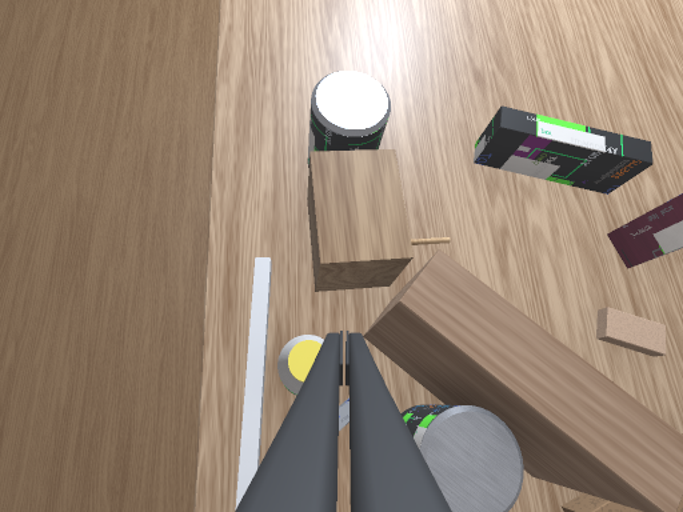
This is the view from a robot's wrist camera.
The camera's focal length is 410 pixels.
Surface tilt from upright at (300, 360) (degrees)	90
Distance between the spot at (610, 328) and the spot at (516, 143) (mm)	218
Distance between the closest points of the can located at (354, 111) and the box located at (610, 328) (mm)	291
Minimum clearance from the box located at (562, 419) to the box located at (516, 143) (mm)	204
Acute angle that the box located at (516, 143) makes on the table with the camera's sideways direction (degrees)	11
